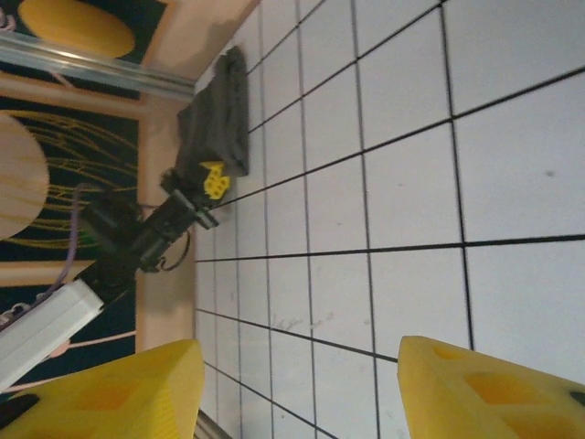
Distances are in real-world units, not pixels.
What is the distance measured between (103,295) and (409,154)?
0.425m

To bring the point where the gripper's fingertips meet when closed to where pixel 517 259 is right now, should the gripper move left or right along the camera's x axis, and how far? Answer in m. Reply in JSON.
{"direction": "right", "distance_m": 0.149}

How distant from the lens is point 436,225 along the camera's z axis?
293 mm

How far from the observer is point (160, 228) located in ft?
1.778

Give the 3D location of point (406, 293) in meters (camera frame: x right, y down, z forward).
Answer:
(0.100, 0.061, 0.316)

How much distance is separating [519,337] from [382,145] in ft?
0.648

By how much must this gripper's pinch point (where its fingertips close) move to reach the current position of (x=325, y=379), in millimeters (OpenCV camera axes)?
(36, 140, 311)

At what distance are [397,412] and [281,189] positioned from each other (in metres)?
0.297

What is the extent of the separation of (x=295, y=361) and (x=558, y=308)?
30.7 cm

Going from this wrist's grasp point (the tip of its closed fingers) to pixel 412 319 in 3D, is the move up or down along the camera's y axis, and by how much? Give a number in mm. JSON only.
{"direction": "down", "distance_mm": 49}

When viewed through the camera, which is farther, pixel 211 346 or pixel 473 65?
pixel 211 346

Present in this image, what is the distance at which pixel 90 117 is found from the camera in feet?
2.433

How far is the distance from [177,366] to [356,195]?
314 millimetres

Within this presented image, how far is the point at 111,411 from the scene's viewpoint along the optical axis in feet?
0.196

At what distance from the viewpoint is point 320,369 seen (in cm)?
41.4

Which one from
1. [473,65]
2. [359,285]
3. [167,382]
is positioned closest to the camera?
[167,382]

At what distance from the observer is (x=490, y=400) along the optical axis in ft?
0.231

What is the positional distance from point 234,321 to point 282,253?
7.55 inches

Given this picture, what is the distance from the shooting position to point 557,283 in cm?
22.2

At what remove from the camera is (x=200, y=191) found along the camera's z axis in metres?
0.564

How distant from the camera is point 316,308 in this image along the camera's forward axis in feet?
1.383

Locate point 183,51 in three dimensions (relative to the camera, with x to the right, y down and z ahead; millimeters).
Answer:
(-217, -342, 714)

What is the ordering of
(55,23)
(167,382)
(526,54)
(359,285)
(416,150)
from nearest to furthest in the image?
(167,382) → (526,54) → (416,150) → (359,285) → (55,23)

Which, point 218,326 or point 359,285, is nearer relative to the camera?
point 359,285

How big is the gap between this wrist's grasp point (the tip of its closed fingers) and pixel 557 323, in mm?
209

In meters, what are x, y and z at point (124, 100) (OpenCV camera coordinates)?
(-0.365, -0.268, 0.781)

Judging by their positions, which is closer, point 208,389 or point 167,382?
point 167,382
